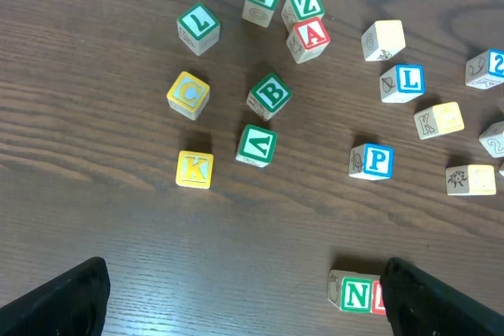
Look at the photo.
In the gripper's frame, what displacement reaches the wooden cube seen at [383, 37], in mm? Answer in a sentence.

You'd move 144 mm to the right, 57 mm up and 265 mm forward.

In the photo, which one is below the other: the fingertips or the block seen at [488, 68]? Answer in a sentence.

In the photo, the fingertips are below the block seen at [488, 68].

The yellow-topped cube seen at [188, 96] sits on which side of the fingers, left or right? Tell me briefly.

I'd say left.

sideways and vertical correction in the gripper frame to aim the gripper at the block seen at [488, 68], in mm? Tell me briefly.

Go 263 mm to the right and 27 mm up.

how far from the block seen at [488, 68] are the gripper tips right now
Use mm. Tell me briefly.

Roughly 375 mm.

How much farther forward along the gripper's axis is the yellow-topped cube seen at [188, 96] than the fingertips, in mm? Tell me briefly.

Approx. 205 mm.

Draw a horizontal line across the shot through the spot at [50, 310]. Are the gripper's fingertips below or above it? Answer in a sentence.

The gripper's fingertips appear above the spot at [50, 310] in the shot.

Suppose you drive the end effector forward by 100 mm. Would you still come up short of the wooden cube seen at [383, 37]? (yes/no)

yes

